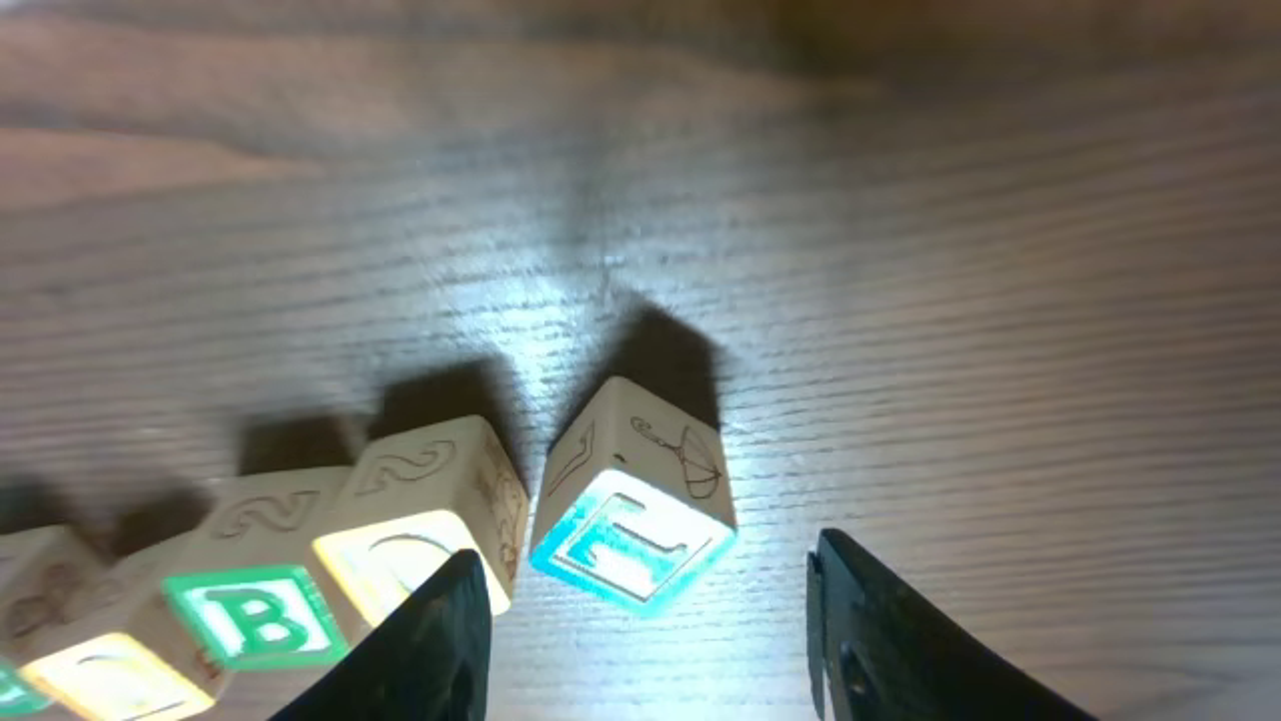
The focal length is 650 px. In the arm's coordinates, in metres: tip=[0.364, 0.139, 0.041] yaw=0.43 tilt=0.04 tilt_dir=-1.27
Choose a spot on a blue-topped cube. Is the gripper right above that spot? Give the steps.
Blue-topped cube: pixel (633, 521)
Where the gripper would land: (635, 490)
Offset right in the image: about 0.000 m
Offset up in the image: about -0.008 m
Image right, in the arm's axes = (cos(yaw), sin(yaw)) = (cos(0.43), sin(0.43)) = (0.909, 0.417)
Image up, in the arm's axes = (-sin(yaw), cos(yaw)) = (-0.417, 0.909)
Move = offset right * image right + offset up * image up = 0.000 * (0.909, 0.417) + (-0.008) * (-0.417, 0.909) = (0.003, -0.007) m
Target = tip + move = (0.364, 0.139) + (0.003, -0.007) = (0.367, 0.132) m
Distance to move = sqrt(0.003^2 + (-0.007)^2) = 0.008 m
Lined up (within 0.02 m)? 0.008 < 0.02, so yes
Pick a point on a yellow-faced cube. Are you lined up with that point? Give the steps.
Yellow-faced cube: pixel (433, 501)
Where the gripper would land: (635, 490)
Offset right in the image: about -0.038 m
Offset up in the image: about -0.006 m
Image right, in the arm's axes = (cos(yaw), sin(yaw)) = (cos(0.43), sin(0.43)) = (0.909, 0.417)
Image up, in the arm's axes = (-sin(yaw), cos(yaw)) = (-0.417, 0.909)
Move = offset right * image right + offset up * image up = -0.038 * (0.909, 0.417) + (-0.006) * (-0.417, 0.909) = (-0.032, -0.021) m
Target = tip + move = (0.364, 0.139) + (-0.032, -0.021) = (0.332, 0.118) m
Distance to move = sqrt((-0.032)^2 + (-0.021)^2) = 0.038 m
Lined up (within 0.02 m)? 0.038 >= 0.02, so no
